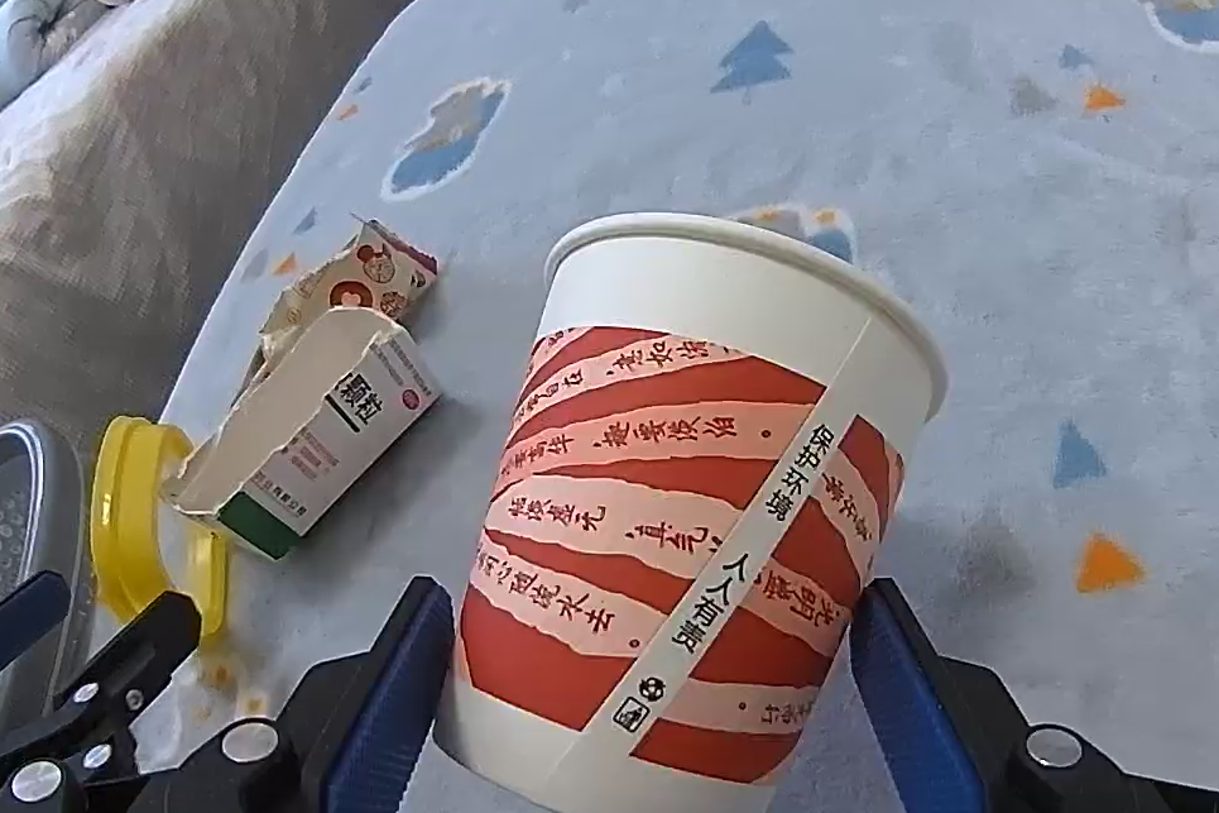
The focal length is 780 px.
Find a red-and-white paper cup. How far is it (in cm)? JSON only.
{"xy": [691, 536], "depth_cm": 9.5}
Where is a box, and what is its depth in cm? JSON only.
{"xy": [325, 448], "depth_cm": 21.2}
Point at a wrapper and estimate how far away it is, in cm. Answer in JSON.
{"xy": [363, 283], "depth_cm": 25.6}
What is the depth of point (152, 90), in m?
0.67
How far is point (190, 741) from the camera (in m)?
0.20
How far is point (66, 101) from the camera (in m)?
0.63
